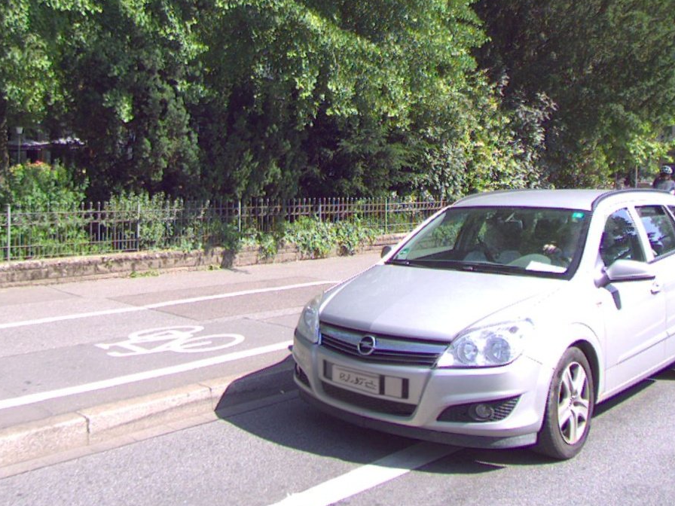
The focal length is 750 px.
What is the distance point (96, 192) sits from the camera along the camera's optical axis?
1149 centimetres

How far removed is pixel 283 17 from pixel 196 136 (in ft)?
7.26

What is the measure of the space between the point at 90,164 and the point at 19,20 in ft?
10.7

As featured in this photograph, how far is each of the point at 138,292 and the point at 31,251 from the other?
5.92 ft

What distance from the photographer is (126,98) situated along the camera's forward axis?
34.2ft

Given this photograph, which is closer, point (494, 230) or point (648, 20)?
point (494, 230)

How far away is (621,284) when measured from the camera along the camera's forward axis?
17.0 feet

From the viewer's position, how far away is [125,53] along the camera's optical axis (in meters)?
10.7

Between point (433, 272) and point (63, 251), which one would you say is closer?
point (433, 272)

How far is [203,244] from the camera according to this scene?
11211mm

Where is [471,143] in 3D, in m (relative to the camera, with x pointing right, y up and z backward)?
(2.97, 2.41, -17.60)

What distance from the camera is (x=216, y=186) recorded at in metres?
11.9

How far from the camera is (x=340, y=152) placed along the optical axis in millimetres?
15041

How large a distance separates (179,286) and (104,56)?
360cm

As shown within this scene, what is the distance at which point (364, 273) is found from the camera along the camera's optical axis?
17.8ft

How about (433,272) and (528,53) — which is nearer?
(433,272)

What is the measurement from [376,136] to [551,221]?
819cm

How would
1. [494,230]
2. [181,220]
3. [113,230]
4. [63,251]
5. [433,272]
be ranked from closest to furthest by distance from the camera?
[433,272], [494,230], [63,251], [113,230], [181,220]

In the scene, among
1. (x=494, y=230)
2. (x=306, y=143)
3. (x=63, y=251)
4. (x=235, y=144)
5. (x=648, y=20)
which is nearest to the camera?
(x=494, y=230)

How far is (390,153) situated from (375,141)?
1.67 ft

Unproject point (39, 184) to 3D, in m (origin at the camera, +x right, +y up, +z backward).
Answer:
(-4.20, 0.89, -10.05)

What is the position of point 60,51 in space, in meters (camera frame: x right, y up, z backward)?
(-4.50, 3.15, -11.46)

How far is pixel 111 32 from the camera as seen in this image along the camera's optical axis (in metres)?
11.4
